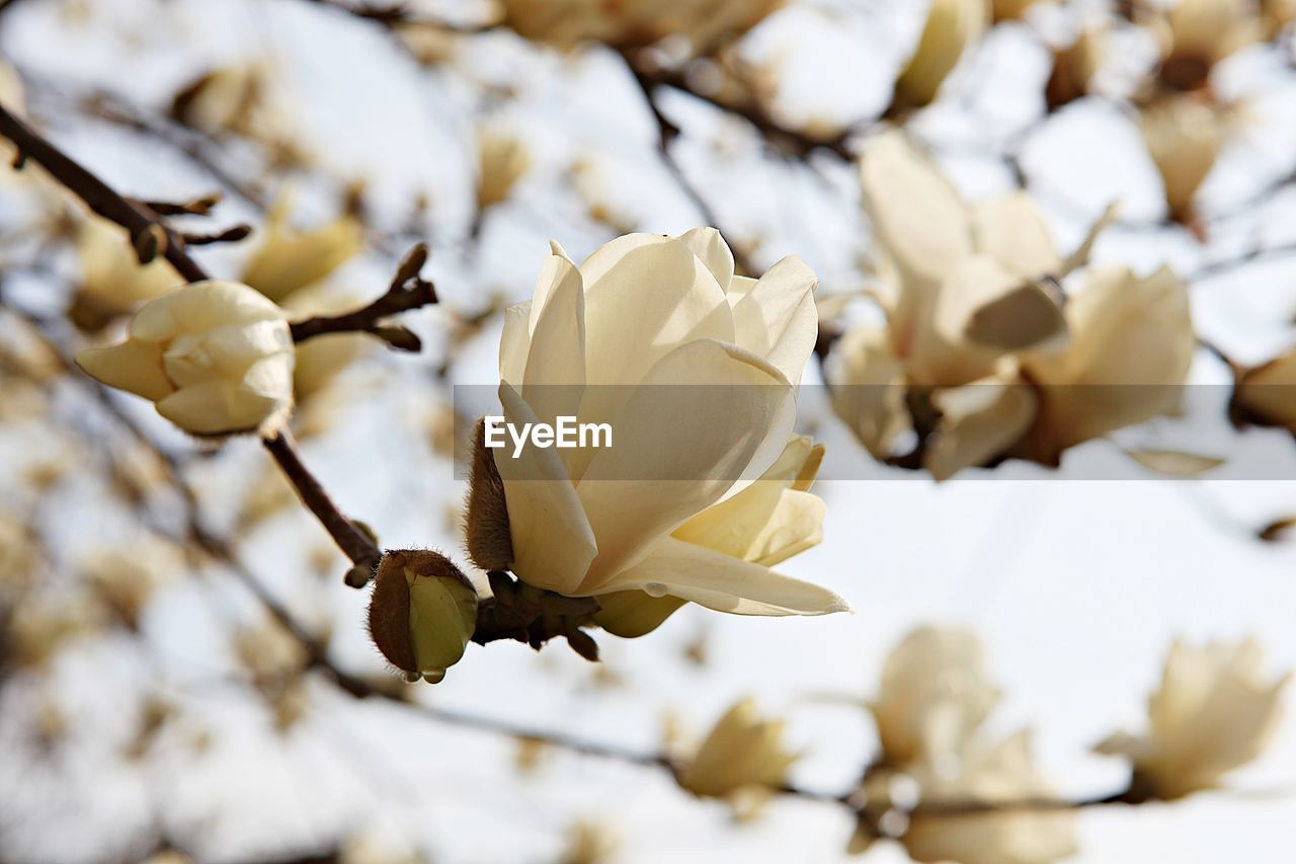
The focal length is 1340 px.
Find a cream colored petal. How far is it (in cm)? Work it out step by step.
Pixel: (725, 581)
Endpoints: (621, 573), (849, 605)
Size in the image = √((849 − 621)² + (605 − 573)²) = 230 px
True size ≈ 4.5 cm
Depth = focal length × true size ÷ size in the image = 1340 × 4.5 ÷ 230 = 26.2 cm
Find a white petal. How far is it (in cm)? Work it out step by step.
Pixel: (683, 447)
Endpoints: (582, 586), (761, 361)
Size in the image = √((761 − 582)² + (586 − 361)²) = 288 px
True size ≈ 5.4 cm
Depth = focal length × true size ÷ size in the image = 1340 × 5.4 ÷ 288 = 25.1 cm
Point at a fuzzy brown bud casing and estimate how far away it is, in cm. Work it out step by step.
Pixel: (486, 508)
Endpoints: (478, 419), (491, 569)
Size in the image = √((491 − 478)² + (569 − 419)²) = 151 px
True size ≈ 3.2 cm
Depth = focal length × true size ÷ size in the image = 1340 × 3.2 ÷ 151 = 28.4 cm
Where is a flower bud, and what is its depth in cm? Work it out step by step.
Pixel: (207, 360)
Endpoints: (82, 351), (292, 368)
Size in the image = √((292 − 82)² + (368 − 351)²) = 211 px
True size ≈ 4.8 cm
Depth = focal length × true size ÷ size in the image = 1340 × 4.8 ÷ 211 = 30.5 cm
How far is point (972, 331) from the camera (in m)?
0.408
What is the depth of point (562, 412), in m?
0.260
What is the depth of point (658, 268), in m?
0.257
